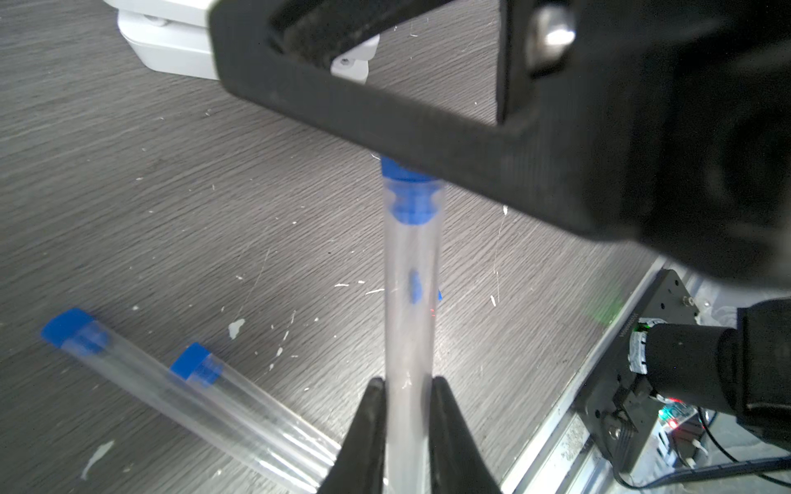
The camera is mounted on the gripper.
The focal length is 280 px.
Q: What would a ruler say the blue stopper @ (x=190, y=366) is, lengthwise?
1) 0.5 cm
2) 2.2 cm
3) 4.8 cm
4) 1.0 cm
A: 2
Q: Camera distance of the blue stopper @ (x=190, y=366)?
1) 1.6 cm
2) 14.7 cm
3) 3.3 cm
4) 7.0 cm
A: 2
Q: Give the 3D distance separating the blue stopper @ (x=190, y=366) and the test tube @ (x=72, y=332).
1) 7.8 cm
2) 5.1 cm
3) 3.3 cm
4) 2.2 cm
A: 2
